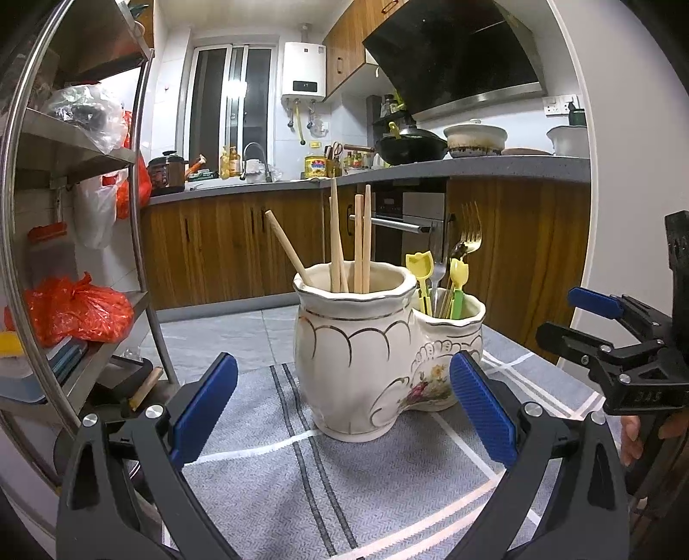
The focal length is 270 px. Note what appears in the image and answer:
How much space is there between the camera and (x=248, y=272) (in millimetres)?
1543

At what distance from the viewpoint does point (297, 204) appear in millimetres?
1541

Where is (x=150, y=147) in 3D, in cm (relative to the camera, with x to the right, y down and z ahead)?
(-138.2, -98.3, 136.4)

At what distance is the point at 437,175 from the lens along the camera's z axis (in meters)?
0.613

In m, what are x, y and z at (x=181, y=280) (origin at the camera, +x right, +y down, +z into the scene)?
(-0.962, -0.015, 1.390)

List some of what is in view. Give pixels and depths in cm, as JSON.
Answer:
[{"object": "grey striped cloth", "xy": [267, 474], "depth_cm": 15.4}, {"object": "metal shelf rack", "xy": [135, 216], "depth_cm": 58.8}, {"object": "grey counter", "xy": [430, 166], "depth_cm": 62.9}, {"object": "cream ceramic double-pot holder", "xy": [357, 358], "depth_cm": 15.4}]

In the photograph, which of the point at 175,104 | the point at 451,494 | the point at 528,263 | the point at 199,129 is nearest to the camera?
the point at 451,494

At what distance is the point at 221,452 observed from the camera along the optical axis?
0.549 ft

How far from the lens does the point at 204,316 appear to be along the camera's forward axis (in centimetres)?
151.0

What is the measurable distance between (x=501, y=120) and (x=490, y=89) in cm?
15.6

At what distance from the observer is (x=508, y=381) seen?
0.786 ft

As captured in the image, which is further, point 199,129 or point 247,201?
point 199,129

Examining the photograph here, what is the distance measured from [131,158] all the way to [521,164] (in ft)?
3.112

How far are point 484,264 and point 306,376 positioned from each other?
529 millimetres

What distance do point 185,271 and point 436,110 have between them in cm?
171.2

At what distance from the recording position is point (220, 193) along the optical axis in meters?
1.342

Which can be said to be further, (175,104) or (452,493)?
(175,104)

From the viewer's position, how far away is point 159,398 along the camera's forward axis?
674 mm
